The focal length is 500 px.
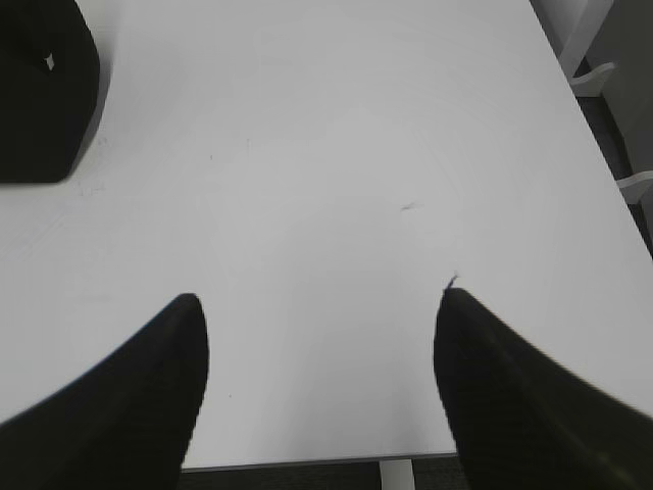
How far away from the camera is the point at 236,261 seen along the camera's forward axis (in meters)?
0.36

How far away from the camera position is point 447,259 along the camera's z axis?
36.8 centimetres

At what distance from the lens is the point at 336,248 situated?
1.218 feet

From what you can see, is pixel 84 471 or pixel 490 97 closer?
pixel 84 471

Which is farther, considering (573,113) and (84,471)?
(573,113)

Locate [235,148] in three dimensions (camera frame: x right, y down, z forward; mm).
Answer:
(-78, -65, 419)

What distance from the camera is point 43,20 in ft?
1.18

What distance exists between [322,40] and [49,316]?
0.34 metres

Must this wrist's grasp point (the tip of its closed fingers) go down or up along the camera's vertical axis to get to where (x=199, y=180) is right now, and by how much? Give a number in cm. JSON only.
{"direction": "up", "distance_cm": 6.3}

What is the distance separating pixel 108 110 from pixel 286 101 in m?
0.15

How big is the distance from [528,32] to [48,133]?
1.466ft

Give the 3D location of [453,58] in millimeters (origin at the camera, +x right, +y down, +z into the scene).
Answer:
(120, -161, 484)

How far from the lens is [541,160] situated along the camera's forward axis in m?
0.42

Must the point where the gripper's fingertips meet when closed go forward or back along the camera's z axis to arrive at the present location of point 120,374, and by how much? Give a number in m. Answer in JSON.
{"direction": "back", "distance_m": 0.038}

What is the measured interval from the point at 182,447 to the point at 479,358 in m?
0.06

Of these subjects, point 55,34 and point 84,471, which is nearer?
point 84,471

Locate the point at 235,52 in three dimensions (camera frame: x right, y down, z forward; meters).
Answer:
(-0.089, -0.166, 0.480)

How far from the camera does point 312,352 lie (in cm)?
32.9

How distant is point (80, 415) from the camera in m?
0.07

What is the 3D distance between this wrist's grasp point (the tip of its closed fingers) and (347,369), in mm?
214

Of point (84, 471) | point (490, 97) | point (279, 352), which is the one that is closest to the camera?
point (84, 471)

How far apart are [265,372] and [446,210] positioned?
0.18 meters

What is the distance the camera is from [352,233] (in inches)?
14.89

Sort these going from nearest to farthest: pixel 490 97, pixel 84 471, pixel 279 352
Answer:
pixel 84 471 < pixel 279 352 < pixel 490 97

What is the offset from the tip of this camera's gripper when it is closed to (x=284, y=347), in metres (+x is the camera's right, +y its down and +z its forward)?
(-0.028, 0.054, 0.210)

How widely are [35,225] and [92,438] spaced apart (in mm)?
363

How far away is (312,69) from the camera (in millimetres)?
471
